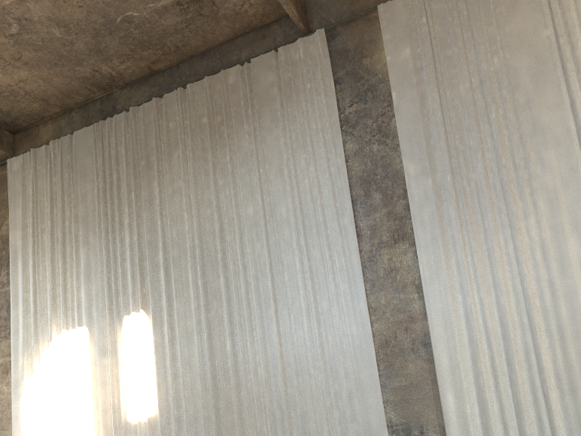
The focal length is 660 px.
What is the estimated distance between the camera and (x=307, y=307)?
35.6 feet

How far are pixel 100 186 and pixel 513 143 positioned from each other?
311 inches

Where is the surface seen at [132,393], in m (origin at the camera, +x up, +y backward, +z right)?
(-3.21, -11.83, -2.93)

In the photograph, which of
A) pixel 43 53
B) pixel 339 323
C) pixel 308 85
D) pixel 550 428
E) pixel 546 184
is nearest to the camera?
pixel 550 428

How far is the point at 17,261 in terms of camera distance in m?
14.0

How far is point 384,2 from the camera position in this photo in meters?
12.1

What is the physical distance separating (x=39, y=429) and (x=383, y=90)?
29.8 feet

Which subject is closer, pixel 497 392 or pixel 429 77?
pixel 497 392

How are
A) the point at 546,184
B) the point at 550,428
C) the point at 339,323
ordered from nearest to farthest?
the point at 550,428 → the point at 546,184 → the point at 339,323

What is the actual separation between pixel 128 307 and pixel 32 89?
5042 mm

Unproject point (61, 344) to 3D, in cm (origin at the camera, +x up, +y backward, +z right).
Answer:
(-250, -1291, -458)

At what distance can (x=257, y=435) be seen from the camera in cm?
1053

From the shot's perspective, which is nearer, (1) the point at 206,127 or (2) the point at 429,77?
(2) the point at 429,77

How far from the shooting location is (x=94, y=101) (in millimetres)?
14608

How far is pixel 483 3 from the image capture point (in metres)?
11.2

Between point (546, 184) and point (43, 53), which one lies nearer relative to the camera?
point (546, 184)

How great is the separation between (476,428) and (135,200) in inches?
301

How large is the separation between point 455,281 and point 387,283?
1091mm

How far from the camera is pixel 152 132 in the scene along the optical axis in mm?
13425

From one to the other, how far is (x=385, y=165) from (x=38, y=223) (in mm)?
7543

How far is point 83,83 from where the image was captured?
14.1m

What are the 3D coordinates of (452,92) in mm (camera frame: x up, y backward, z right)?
(1944, -10970, 2556)

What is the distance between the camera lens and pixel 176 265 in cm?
1220
